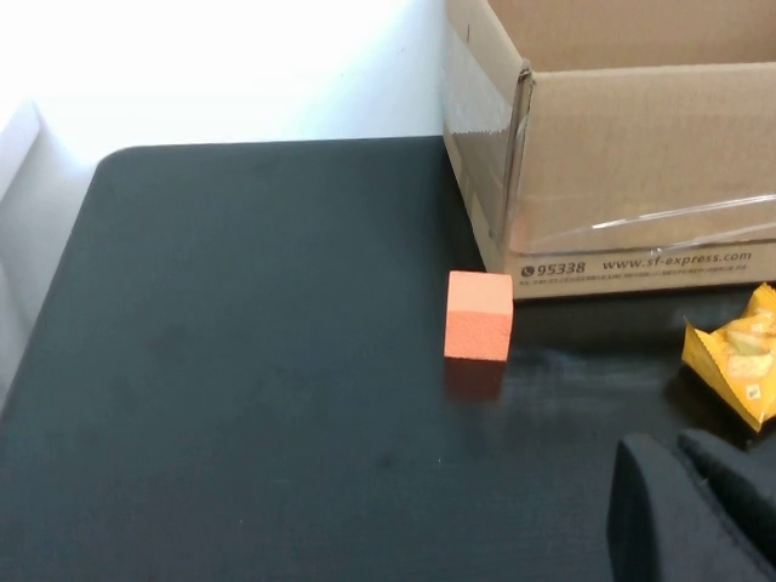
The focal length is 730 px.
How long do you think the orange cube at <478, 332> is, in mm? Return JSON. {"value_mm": 72}
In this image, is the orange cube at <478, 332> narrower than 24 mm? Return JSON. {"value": false}
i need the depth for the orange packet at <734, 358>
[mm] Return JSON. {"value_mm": 396}
